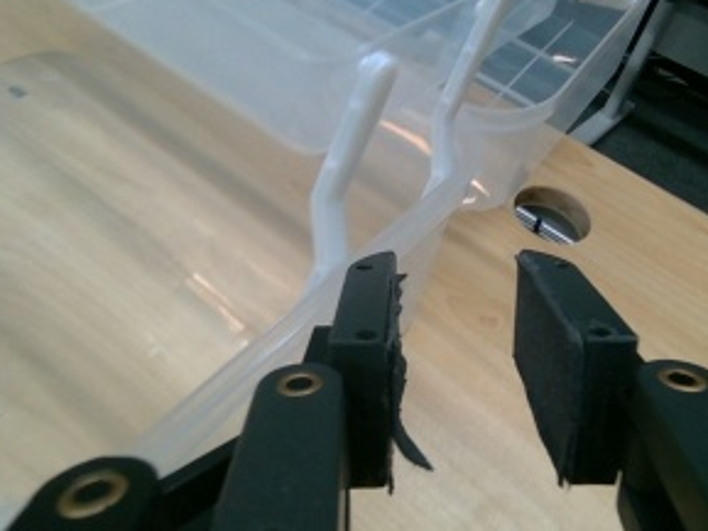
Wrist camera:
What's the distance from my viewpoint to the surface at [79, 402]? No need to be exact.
0.22 m
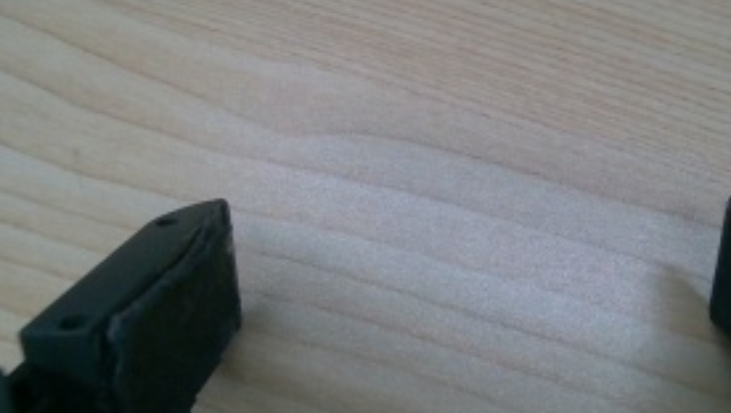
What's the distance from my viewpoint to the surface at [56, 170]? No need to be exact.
0.12 m
